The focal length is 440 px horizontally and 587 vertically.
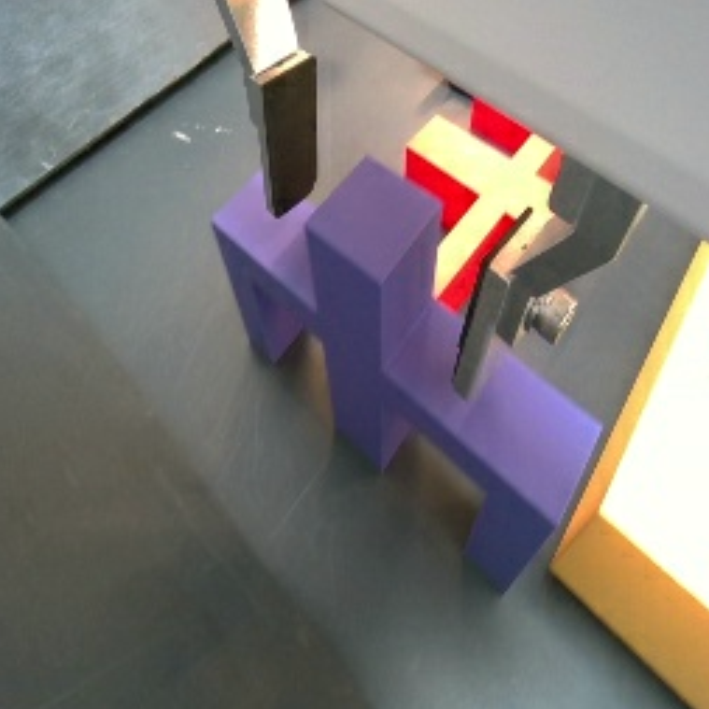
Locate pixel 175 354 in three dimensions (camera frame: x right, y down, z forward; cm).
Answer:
(-9.9, 0.0, 23.9)

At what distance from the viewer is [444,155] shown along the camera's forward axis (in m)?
0.253

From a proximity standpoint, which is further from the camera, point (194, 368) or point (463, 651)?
point (194, 368)

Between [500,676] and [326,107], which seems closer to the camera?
[500,676]

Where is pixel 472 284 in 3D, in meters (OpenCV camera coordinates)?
(0.064, -0.029, 0.241)

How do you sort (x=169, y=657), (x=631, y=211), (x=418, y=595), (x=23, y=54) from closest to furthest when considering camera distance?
(x=631, y=211) < (x=169, y=657) < (x=418, y=595) < (x=23, y=54)

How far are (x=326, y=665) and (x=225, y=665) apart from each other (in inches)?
1.53

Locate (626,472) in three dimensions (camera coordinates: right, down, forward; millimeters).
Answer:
(88, 29, 142)

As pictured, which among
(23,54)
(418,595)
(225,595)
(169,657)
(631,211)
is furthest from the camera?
(23,54)

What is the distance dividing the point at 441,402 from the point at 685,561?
0.257 ft

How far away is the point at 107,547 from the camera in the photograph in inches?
5.67

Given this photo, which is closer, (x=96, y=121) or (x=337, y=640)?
(x=337, y=640)

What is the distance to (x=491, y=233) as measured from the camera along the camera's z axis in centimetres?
23.1

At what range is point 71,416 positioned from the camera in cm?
18.1

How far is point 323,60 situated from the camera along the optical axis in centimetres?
36.1

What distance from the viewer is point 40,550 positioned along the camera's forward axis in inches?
5.15

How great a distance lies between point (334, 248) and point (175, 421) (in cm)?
13.5

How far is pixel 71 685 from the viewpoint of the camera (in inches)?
4.30

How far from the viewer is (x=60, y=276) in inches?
10.60

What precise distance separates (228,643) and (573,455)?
0.389 feet

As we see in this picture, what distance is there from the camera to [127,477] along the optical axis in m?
0.173

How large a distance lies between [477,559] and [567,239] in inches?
4.60

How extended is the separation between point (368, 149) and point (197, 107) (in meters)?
0.142
